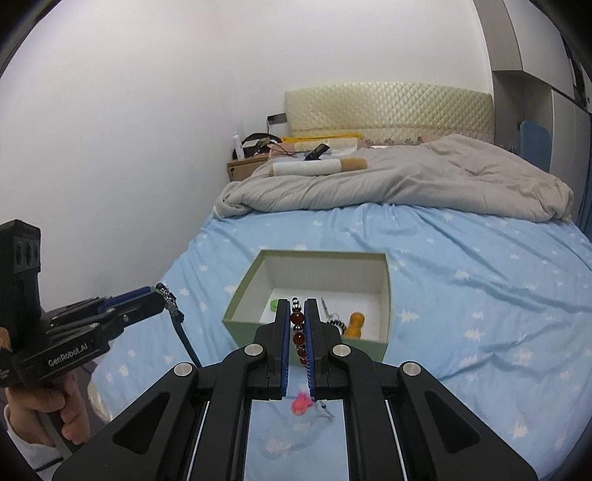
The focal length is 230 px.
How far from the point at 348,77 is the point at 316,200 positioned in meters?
1.331

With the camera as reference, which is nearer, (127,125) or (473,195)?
(473,195)

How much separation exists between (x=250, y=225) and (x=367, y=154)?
0.765m

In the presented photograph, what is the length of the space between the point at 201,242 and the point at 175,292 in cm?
24.0

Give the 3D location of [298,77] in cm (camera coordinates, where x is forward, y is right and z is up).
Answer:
(145.0, 3.4, 134.6)

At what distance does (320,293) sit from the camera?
46.4 centimetres

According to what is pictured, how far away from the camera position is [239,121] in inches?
68.64

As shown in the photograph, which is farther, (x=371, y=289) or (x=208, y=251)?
(x=208, y=251)

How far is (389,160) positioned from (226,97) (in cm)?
138.4

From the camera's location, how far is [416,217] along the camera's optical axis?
0.626 m

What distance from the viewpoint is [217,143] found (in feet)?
4.933

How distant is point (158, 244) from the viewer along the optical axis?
3.603 ft

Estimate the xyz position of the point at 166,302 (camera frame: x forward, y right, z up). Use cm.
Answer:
(16.1, -10.3, -4.5)

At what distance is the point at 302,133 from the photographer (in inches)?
64.79

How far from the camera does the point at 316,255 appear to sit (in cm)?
41.5

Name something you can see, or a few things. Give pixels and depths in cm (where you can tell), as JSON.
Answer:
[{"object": "metal clip", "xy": [330, 315], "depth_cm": 41.4}, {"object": "pink charm", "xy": [301, 402], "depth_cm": 27.9}, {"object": "dark red bead bracelet", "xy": [297, 328]}, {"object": "open pale green box", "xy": [242, 286], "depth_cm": 38.0}]

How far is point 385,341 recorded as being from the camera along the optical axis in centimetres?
24.9

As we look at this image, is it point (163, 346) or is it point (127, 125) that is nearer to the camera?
point (163, 346)
